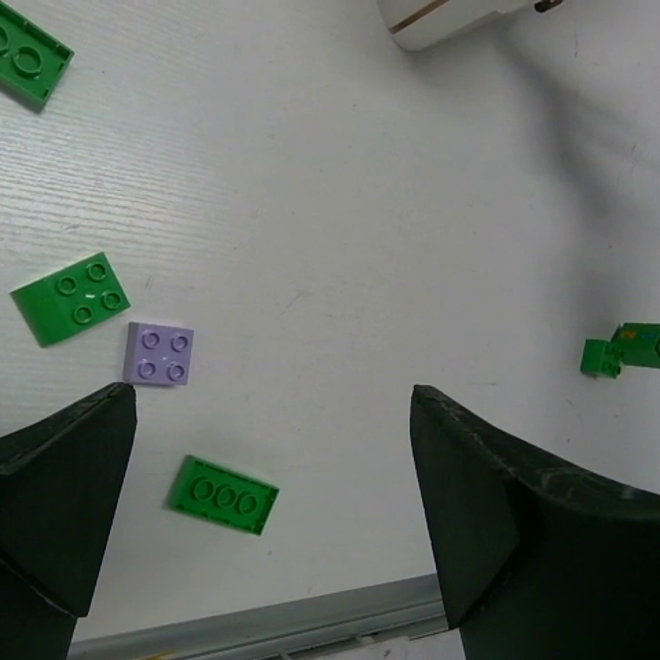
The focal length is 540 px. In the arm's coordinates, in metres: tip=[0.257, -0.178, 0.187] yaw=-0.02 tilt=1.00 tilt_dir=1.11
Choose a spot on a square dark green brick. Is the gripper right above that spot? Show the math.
Square dark green brick: at (74, 299)
Where the gripper would land: (109, 360)
Error right in the picture ≈ -0.021 m
Error up in the picture ≈ 0.033 m
Picture right, in the arm's axes = (cos(yaw), sin(yaw)) = (cos(-0.02), sin(-0.02)) = (1.000, -0.020)
Picture up, in the arm's axes = (-sin(yaw), cos(yaw)) = (0.020, 1.000)
Move = error right * picture right + error up * picture up = -0.021 * (1.000, -0.020) + 0.033 * (0.020, 1.000) = (-0.020, 0.033) m
Target = tip + move = (0.257, -0.178) + (-0.020, 0.033) = (0.237, -0.145) m
Distance to move = sqrt((-0.020)^2 + 0.033^2) = 0.039 m
Lined up (within 0.02 m)? 0.039 >= 0.02, so no
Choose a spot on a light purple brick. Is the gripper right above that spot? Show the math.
Light purple brick: at (157, 349)
Where the gripper would land: (109, 360)
Error right in the picture ≈ 0.021 m
Error up in the picture ≈ 0.006 m
Picture right, in the arm's axes = (cos(yaw), sin(yaw)) = (cos(-0.02), sin(-0.02)) = (1.000, -0.020)
Picture up, in the arm's axes = (-sin(yaw), cos(yaw)) = (0.020, 1.000)
Move = error right * picture right + error up * picture up = 0.021 * (1.000, -0.020) + 0.006 * (0.020, 1.000) = (0.021, 0.006) m
Target = tip + move = (0.257, -0.178) + (0.021, 0.006) = (0.278, -0.172) m
Distance to move = sqrt(0.021^2 + 0.006^2) = 0.022 m
Lined up (within 0.02 m)? 0.022 >= 0.02, so no
